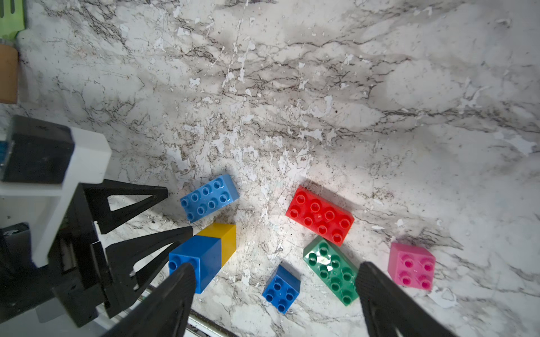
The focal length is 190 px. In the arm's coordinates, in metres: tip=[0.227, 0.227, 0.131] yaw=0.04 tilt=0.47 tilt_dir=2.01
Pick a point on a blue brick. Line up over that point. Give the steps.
Blue brick: pixel (282, 290)
Spot straight below the gripper: (291, 215)
Error right in the picture: about -0.011 m
Error up in the picture: about -0.082 m
Picture right, in the arm's axes = (cos(yaw), sin(yaw)) = (cos(0.04), sin(0.04)) = (0.999, 0.040)
Picture up, in the arm's axes = (-sin(yaw), cos(yaw)) = (-0.040, 0.999)
Move = error right * picture right + error up * picture up = -0.011 * (0.999, 0.040) + (-0.082) * (-0.040, 0.999) = (-0.008, -0.082) m
Target = tip + move = (0.227, 0.227) + (-0.008, -0.082) = (0.219, 0.145) m
Distance to move = sqrt((-0.008)^2 + (-0.082)^2) = 0.082 m
Lined up to begin with (within 0.02 m)? 0.082 >= 0.02, so no
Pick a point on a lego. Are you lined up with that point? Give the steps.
Lego: pixel (312, 211)
Spot straight below the gripper: (291, 215)
Error right in the picture: about 0.020 m
Error up in the picture: about 0.006 m
Picture right, in the arm's axes = (cos(yaw), sin(yaw)) = (cos(0.04), sin(0.04)) = (0.999, 0.040)
Picture up, in the arm's axes = (-sin(yaw), cos(yaw)) = (-0.040, 0.999)
Move = error right * picture right + error up * picture up = 0.020 * (0.999, 0.040) + 0.006 * (-0.040, 0.999) = (0.020, 0.007) m
Target = tip + move = (0.227, 0.227) + (0.020, 0.007) = (0.247, 0.234) m
Distance to move = sqrt(0.020^2 + 0.007^2) = 0.021 m
Lined up (within 0.02 m)? 0.021 >= 0.02, so no
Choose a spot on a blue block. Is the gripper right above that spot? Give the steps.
Blue block: pixel (216, 194)
Spot straight below the gripper: (291, 215)
Error right in the picture: about -0.087 m
Error up in the picture: about 0.017 m
Picture right, in the arm's axes = (cos(yaw), sin(yaw)) = (cos(0.04), sin(0.04)) = (0.999, 0.040)
Picture up, in the arm's axes = (-sin(yaw), cos(yaw)) = (-0.040, 0.999)
Move = error right * picture right + error up * picture up = -0.087 * (0.999, 0.040) + 0.017 * (-0.040, 0.999) = (-0.088, 0.014) m
Target = tip + move = (0.227, 0.227) + (-0.088, 0.014) = (0.139, 0.241) m
Distance to move = sqrt((-0.088)^2 + 0.014^2) = 0.089 m
Lined up (within 0.02 m)? 0.089 >= 0.02, so no
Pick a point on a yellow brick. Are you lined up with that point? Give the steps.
Yellow brick: pixel (222, 230)
Spot straight below the gripper: (291, 215)
Error right in the picture: about -0.081 m
Error up in the picture: about -0.022 m
Picture right, in the arm's axes = (cos(yaw), sin(yaw)) = (cos(0.04), sin(0.04)) = (0.999, 0.040)
Picture up, in the arm's axes = (-sin(yaw), cos(yaw)) = (-0.040, 0.999)
Move = error right * picture right + error up * picture up = -0.081 * (0.999, 0.040) + (-0.022) * (-0.040, 0.999) = (-0.080, -0.025) m
Target = tip + move = (0.227, 0.227) + (-0.080, -0.025) = (0.147, 0.202) m
Distance to move = sqrt((-0.080)^2 + (-0.025)^2) = 0.084 m
Lined up (within 0.02 m)? 0.084 >= 0.02, so no
